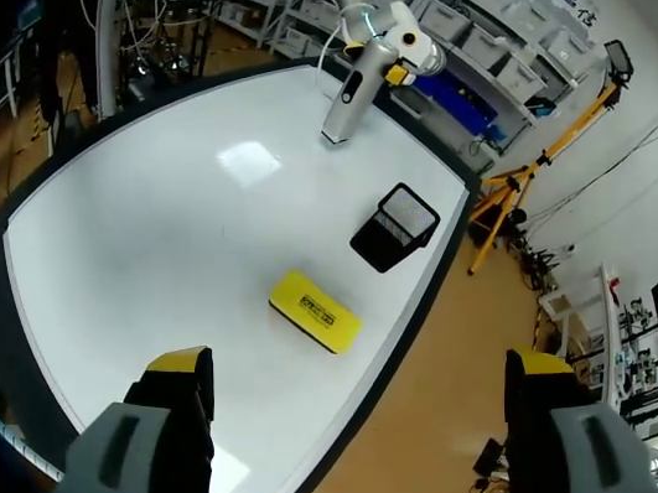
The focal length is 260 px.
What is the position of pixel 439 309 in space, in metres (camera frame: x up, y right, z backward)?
(-0.363, 0.622, -1.366)

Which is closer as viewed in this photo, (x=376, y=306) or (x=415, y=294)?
(x=376, y=306)

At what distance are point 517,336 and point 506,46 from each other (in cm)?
203.3

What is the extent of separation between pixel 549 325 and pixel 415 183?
2363 millimetres

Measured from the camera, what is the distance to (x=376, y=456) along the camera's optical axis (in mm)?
875

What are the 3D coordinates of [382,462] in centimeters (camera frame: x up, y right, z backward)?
(-98.3, 20.3, -86.3)

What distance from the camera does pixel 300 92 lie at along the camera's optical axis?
54.6 centimetres

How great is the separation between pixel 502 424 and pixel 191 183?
1950 millimetres

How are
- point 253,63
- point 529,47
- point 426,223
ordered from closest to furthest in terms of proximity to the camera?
1. point 426,223
2. point 529,47
3. point 253,63

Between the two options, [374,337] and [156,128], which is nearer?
[374,337]

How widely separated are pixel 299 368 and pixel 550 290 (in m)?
2.87

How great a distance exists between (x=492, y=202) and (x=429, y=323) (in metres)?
1.03

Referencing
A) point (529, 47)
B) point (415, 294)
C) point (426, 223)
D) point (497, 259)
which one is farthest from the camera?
point (497, 259)

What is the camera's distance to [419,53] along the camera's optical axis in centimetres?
32.9

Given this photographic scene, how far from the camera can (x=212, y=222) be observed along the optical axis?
329 mm

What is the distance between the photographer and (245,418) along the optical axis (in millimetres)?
232

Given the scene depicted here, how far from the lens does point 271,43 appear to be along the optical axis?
6.700ft

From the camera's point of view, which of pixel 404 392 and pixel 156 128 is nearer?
pixel 156 128

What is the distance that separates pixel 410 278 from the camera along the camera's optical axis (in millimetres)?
401

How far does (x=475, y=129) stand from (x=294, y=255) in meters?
1.69

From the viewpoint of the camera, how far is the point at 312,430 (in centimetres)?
24.7

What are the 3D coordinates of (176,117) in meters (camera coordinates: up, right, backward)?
(0.237, -0.295, -0.387)

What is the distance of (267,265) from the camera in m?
0.33
